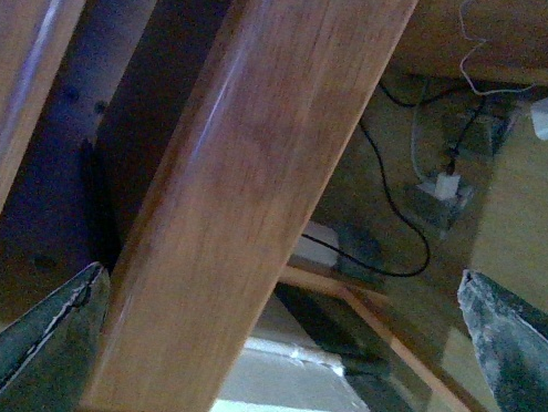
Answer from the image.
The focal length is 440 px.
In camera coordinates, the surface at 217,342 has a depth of 14.2 cm.
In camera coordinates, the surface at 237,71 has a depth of 11.4 cm.
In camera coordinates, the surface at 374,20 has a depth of 12.0 cm.
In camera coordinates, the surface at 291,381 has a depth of 72.4 cm.
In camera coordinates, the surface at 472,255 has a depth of 78.2 cm.
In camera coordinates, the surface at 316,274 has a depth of 81.1 cm.
